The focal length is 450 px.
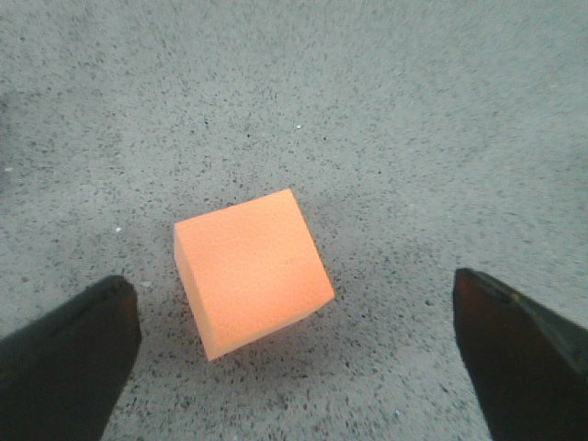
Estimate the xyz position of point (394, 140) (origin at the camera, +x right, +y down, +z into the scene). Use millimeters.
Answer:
(73, -44, 332)

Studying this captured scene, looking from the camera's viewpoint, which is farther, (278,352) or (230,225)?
(278,352)

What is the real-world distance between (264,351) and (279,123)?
0.496ft

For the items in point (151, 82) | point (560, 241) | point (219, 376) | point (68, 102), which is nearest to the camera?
point (219, 376)

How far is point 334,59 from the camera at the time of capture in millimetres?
350

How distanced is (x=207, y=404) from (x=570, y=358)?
20.3 cm

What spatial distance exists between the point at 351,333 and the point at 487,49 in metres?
0.283

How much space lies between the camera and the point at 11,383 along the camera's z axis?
0.199ft

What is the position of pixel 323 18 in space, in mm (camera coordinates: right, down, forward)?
(23, -146, 365)

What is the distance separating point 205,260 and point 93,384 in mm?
119

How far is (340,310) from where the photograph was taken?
270mm

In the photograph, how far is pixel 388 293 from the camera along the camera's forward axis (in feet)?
0.924

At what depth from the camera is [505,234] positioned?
320 millimetres

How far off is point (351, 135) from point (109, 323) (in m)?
0.260

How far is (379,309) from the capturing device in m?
0.276

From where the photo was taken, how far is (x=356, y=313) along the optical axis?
0.891 feet

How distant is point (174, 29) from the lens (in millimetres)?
325

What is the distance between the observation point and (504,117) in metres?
0.368

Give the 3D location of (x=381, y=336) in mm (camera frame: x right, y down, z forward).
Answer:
(52, 81, 270)

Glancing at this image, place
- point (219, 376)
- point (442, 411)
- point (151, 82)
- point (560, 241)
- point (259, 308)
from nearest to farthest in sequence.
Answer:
1. point (259, 308)
2. point (219, 376)
3. point (442, 411)
4. point (151, 82)
5. point (560, 241)

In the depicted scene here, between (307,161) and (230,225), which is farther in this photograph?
(307,161)

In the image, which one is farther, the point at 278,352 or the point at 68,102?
the point at 68,102

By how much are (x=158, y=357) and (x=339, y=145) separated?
0.178m
